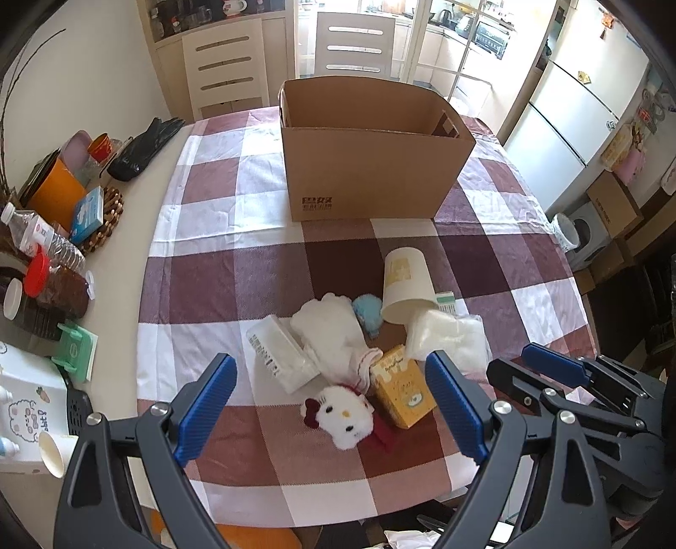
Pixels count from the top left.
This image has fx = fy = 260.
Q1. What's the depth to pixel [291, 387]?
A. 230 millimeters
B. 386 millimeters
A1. A.

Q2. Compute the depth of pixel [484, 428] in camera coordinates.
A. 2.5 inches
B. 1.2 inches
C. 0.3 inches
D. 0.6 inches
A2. A.

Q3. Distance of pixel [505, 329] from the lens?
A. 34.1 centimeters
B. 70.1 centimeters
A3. A.

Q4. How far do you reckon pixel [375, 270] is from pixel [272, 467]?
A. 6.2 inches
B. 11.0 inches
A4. B.

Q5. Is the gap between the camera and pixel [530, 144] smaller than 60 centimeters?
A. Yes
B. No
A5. B.

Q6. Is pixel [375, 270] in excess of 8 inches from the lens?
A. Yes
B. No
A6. A.

